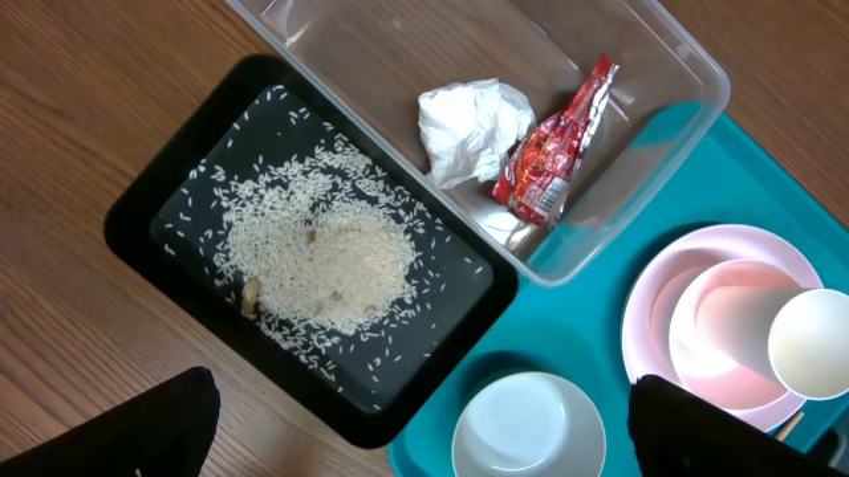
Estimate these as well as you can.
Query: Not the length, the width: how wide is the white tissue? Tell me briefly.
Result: Approximately 8.5 centimeters.
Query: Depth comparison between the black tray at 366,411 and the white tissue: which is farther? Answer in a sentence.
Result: The black tray lies farther out.
